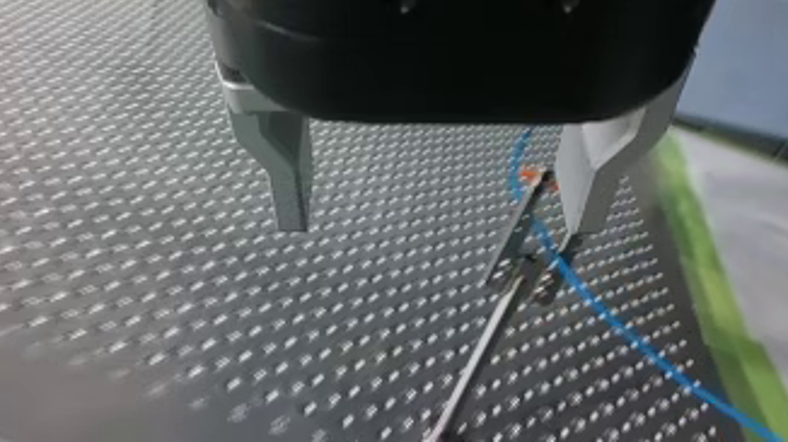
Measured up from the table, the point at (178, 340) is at 0.0 centimetres.
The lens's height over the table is 28.5 centimetres.
